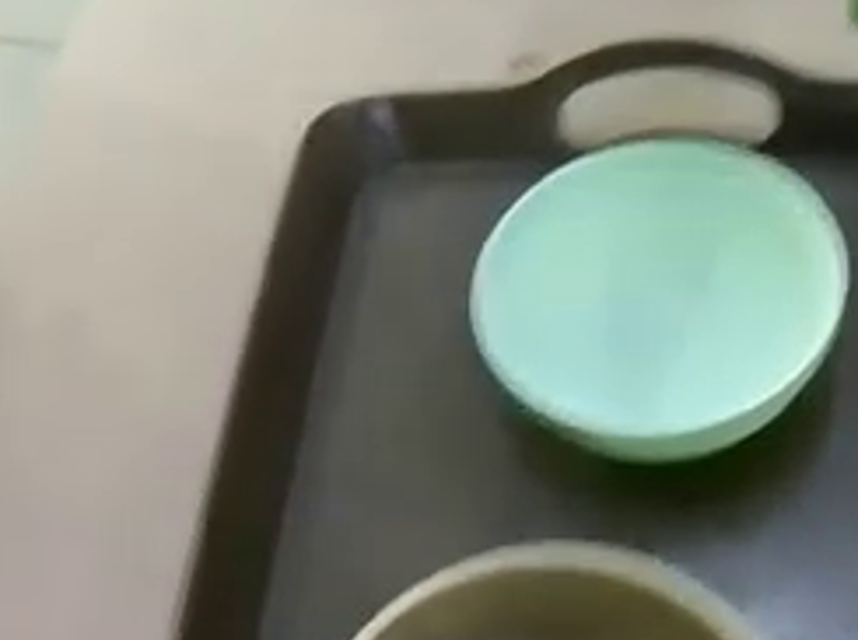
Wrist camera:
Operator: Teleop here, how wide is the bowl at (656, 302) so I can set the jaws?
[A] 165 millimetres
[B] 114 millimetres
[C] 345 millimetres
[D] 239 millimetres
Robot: B
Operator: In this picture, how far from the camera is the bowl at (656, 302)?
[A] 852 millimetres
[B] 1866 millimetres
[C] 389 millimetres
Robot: C
